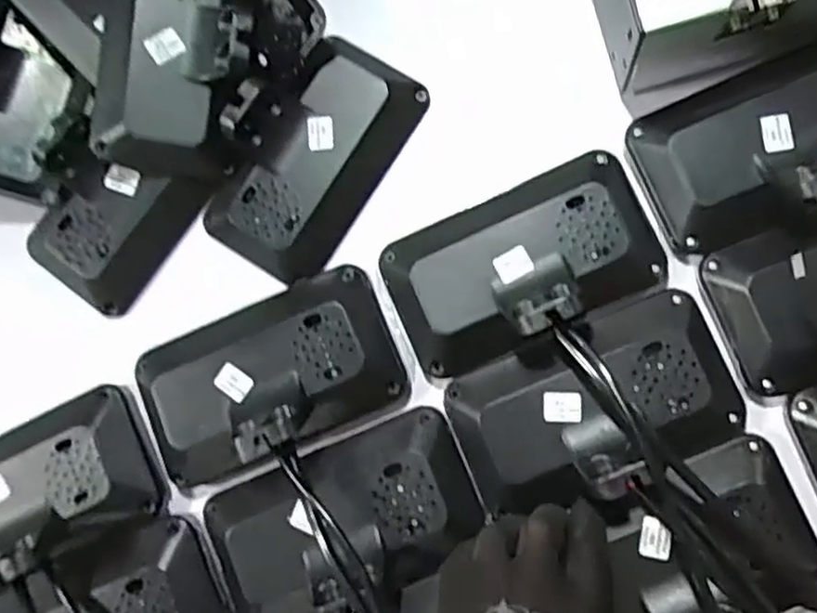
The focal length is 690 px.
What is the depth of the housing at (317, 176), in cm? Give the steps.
Opposite edges: (380, 60), (247, 260)
Physical size ≈ 15.5 cm
Size in pixels = sqrt((380 - 247)^2 + (260 - 60)^2) = 240 px
Distance = focal length * physical size / size in pixels = 690 * 15.5 / 240 = 44.6 cm
